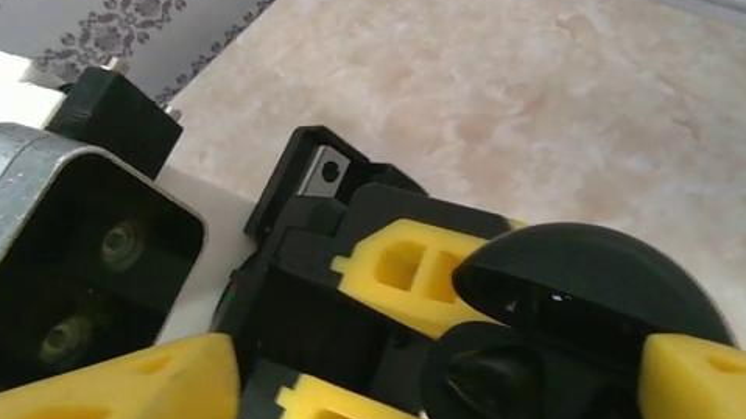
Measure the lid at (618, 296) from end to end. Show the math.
True span: about 3.9 cm
Edges: (479, 250), (730, 334)
Apparent span = sqrt((730 - 479)^2 + (334 - 250)^2) = 265 px
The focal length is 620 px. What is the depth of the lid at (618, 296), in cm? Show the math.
Distance = focal length * true span / apparent span = 620 * 3.9 / 265 = 9.1 cm
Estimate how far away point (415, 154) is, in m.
0.559
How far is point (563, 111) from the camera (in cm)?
53.9
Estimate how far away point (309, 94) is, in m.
0.648
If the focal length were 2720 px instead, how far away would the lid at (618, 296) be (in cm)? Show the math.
Distance = focal length * true span / apparent span = 2720 * 3.9 / 265 = 40.0 cm
